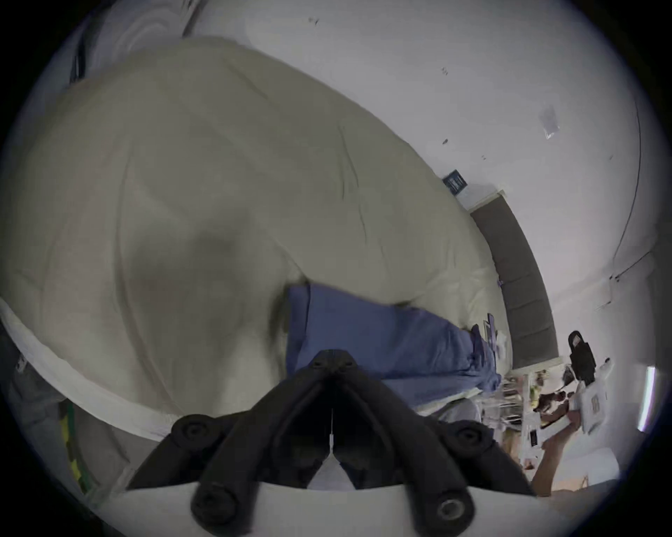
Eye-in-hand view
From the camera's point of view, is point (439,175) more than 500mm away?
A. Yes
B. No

A

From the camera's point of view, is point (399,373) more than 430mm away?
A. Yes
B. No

B

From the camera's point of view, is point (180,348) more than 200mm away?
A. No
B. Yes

A

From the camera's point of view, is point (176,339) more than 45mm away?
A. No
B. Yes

B

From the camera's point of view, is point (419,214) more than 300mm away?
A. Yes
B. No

A

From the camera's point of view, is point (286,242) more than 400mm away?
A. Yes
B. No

B

